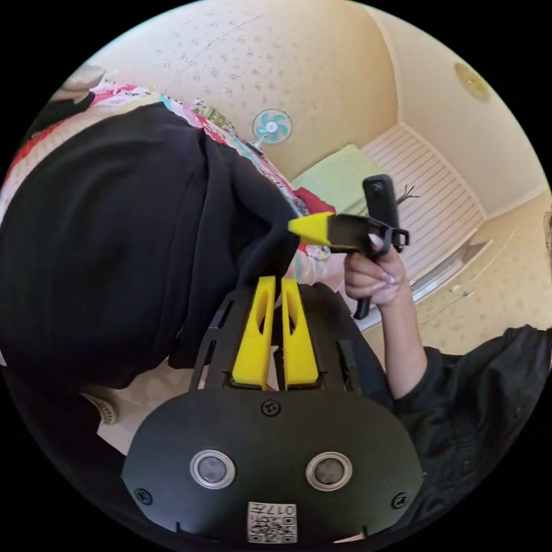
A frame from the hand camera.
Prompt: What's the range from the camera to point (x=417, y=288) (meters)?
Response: Its depth is about 1.519 meters.

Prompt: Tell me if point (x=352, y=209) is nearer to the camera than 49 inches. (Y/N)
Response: N

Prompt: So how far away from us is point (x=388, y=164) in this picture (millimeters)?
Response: That's 1869 millimeters.

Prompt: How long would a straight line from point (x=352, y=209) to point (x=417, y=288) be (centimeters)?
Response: They're about 135.6 centimeters apart.

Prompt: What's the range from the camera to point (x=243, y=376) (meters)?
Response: Estimated at 0.061 meters.

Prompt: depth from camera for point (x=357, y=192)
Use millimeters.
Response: It's about 1893 millimeters away.

